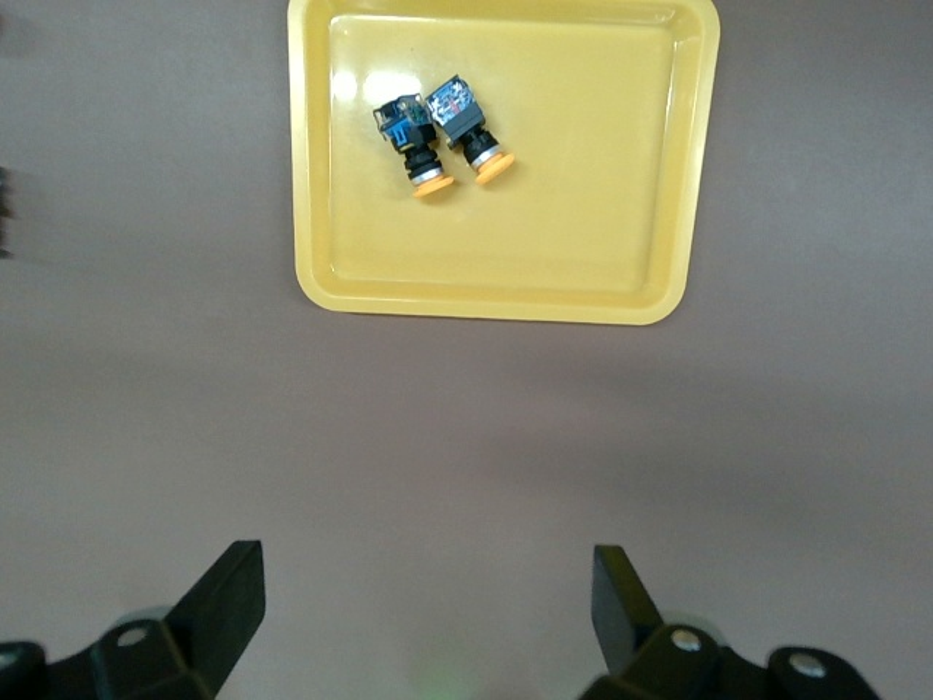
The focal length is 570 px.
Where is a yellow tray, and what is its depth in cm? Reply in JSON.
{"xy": [594, 88], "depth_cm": 46.9}
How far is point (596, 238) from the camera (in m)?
0.497
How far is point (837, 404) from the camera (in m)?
0.525
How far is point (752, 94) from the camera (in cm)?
46.5
